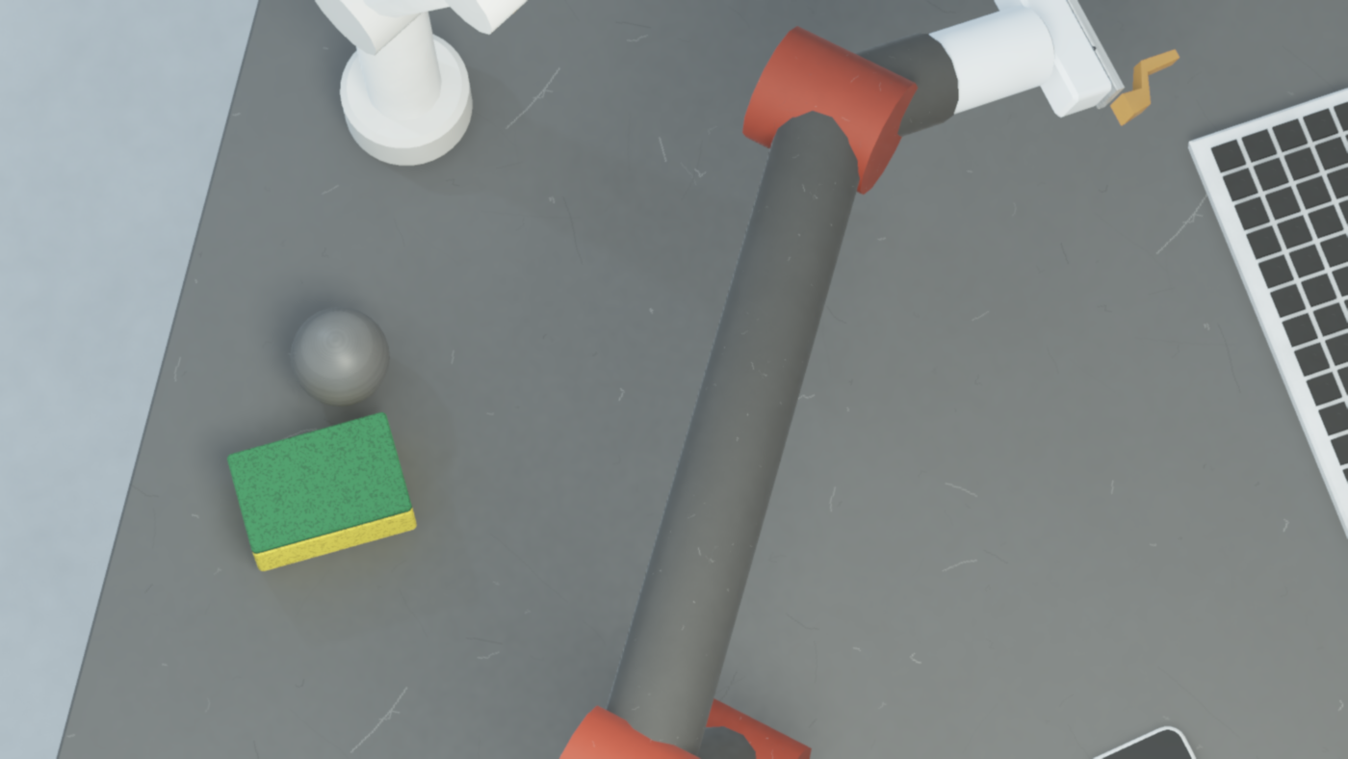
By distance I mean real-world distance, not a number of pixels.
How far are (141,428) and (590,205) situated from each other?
981 millimetres

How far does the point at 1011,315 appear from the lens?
3212mm

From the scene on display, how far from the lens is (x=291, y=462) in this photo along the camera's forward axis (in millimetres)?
3157

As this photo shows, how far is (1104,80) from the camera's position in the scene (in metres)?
3.113

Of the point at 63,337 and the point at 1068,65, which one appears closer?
the point at 1068,65

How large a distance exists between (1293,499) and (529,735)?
455 millimetres

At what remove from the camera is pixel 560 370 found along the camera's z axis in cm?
321.1

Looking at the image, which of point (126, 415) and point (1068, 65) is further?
point (126, 415)

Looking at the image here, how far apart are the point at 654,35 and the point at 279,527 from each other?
380 millimetres

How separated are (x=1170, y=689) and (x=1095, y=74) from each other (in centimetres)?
34.8

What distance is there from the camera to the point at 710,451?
289.2 centimetres

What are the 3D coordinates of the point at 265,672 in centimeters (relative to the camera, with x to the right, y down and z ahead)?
(-23.2, 16.6, 315.7)

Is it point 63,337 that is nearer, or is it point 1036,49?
point 1036,49

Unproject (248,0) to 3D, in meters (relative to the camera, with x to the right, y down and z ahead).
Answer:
(-0.326, -0.290, 4.265)

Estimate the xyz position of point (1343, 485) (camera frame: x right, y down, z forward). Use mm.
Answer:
(379, 60, 3155)

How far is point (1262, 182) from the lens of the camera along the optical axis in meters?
3.216

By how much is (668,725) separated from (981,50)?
478mm

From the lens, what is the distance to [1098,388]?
319.5 centimetres

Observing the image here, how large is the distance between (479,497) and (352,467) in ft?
0.260

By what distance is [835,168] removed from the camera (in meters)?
2.995

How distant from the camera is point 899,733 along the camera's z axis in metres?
3.131
